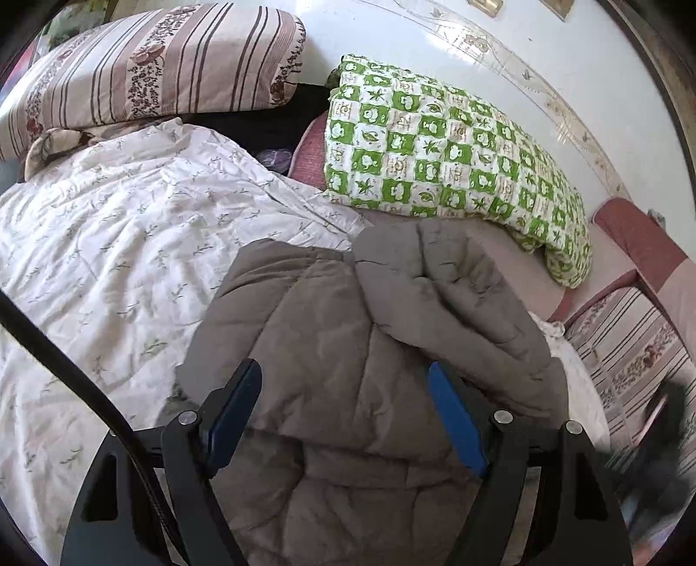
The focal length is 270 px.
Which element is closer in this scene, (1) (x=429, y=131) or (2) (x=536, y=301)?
(1) (x=429, y=131)

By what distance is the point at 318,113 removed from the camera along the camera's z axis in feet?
1.528

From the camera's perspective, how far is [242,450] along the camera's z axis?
135mm

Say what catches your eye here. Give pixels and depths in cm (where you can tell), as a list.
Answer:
- white floral quilt (109, 244)
- grey padded jacket (348, 348): 17.6 cm
- striped pillow (144, 70)
- black cable (54, 351)
- green checked pillow (453, 153): 35.6 cm

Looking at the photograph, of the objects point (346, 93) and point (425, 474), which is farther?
point (346, 93)

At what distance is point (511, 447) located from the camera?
2.20 inches

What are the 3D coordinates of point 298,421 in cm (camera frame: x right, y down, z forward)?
(-2.7, 7.5, 14.0)

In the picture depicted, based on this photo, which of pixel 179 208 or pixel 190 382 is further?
pixel 179 208

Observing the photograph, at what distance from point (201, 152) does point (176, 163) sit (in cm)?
4.9

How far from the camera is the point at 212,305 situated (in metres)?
0.179

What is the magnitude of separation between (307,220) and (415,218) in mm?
178

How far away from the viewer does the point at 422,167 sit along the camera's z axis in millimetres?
365

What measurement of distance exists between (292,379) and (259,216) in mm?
281

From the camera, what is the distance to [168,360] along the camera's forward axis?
0.585 feet

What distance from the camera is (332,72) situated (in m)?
0.483

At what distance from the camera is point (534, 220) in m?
0.371

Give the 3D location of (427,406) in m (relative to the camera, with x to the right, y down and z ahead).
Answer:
(0.056, 0.080, 0.168)

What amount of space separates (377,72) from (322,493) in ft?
1.806
